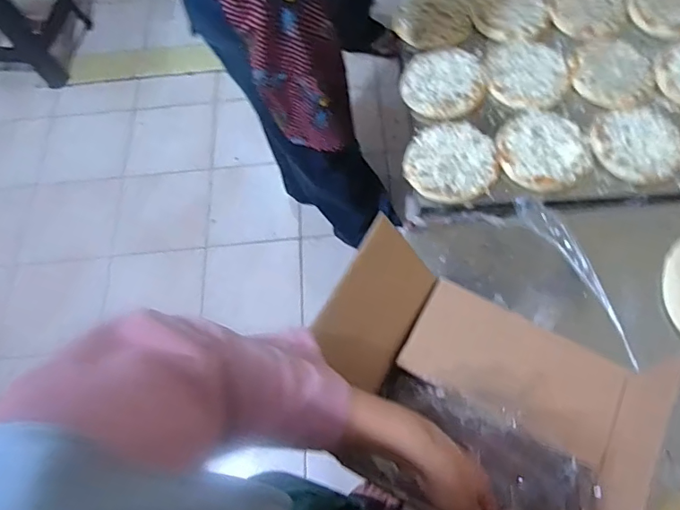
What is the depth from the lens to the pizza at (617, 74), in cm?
90.4
